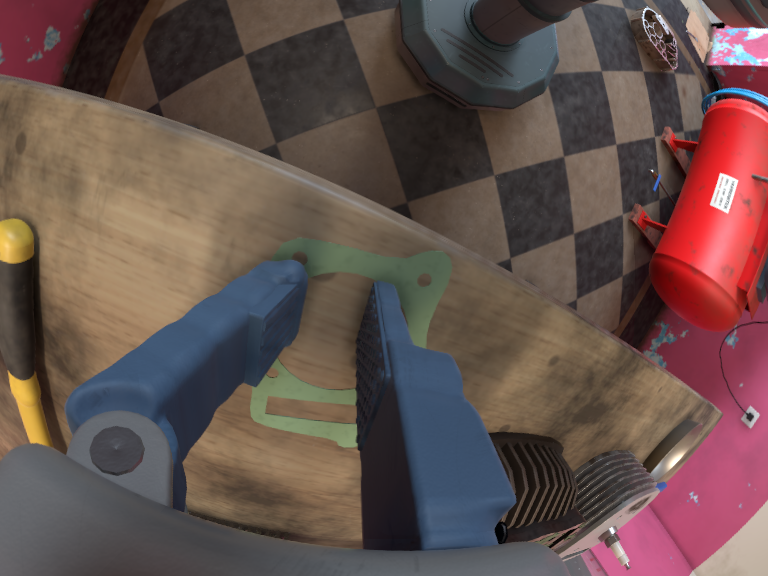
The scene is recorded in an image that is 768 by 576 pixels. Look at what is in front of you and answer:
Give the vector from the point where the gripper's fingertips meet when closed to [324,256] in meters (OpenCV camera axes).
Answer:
(-0.015, -0.024, -0.013)

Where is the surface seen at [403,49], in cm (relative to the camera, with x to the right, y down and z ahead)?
(5.6, -68.2, 73.7)

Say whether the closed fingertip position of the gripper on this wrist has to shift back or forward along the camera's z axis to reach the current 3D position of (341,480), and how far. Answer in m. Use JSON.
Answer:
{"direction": "forward", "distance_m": 0.051}

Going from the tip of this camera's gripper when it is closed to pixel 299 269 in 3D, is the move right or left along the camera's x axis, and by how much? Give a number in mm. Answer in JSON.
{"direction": "left", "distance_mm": 22}

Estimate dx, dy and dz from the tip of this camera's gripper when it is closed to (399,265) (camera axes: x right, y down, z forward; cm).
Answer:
(1.6, -2.0, -0.7)

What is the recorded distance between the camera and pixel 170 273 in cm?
12.3

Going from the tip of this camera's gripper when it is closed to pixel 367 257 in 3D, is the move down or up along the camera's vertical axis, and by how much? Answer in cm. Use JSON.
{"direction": "up", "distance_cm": 2.3}

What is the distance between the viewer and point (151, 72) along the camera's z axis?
2.277ft

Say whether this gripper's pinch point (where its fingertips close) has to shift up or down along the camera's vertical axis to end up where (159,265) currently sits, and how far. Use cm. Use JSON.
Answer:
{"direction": "up", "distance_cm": 2.1}

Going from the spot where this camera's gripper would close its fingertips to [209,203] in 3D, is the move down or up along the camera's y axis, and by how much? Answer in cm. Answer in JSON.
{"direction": "up", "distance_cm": 4.5}

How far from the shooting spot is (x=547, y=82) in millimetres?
759

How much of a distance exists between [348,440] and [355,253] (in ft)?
0.38

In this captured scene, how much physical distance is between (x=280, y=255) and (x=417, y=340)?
2.99 inches

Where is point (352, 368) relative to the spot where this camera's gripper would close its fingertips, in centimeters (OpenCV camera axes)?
(-0.6, 3.0, 1.2)

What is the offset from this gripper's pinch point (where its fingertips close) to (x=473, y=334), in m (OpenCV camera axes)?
(0.056, 0.013, 0.015)

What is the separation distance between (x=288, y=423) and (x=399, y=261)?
0.11m

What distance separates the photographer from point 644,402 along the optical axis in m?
0.23

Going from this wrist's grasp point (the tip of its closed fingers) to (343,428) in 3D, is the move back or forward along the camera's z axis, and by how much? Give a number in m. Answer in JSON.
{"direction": "forward", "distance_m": 0.028}

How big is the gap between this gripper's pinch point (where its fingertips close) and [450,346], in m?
0.05

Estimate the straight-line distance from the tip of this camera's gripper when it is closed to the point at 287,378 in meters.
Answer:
0.05
